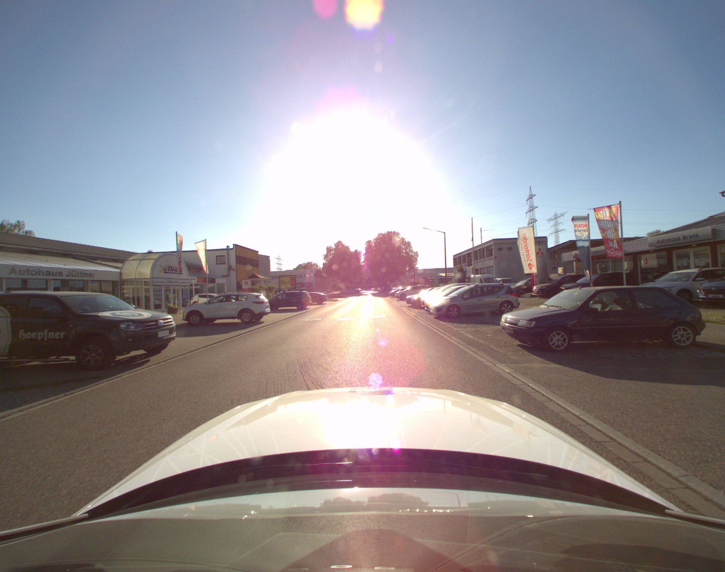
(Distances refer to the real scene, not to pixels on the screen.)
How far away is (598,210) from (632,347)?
12.9 metres

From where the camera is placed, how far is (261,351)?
7146mm

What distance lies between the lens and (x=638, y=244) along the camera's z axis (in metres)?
17.2

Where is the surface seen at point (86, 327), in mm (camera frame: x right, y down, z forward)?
(-6363, 965, 6149)

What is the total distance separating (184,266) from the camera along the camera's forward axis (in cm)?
2466

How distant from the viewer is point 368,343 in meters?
7.38

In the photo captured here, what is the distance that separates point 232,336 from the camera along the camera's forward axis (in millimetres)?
10267

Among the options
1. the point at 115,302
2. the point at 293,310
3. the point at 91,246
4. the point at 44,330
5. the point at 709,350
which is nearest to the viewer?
the point at 709,350

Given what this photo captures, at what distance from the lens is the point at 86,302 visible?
771 centimetres

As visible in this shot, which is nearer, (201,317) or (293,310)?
(201,317)

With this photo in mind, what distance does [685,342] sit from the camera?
221 inches

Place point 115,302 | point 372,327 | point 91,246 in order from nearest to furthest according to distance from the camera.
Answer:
point 115,302 < point 372,327 < point 91,246

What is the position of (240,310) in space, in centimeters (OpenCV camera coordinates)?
(-676, 135, 1439)

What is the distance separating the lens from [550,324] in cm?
579

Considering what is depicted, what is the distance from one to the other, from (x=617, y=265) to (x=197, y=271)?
4954 centimetres

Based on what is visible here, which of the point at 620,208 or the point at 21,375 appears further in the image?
the point at 620,208

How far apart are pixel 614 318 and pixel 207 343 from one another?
11.1 m

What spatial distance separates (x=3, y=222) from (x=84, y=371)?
3711 inches

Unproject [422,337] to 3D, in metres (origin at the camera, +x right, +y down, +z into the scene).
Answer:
(1.68, 1.61, 8.27)

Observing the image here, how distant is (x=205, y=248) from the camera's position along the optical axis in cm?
2476

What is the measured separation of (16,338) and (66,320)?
117cm

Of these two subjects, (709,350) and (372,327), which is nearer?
(709,350)

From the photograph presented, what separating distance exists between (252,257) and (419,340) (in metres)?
44.3
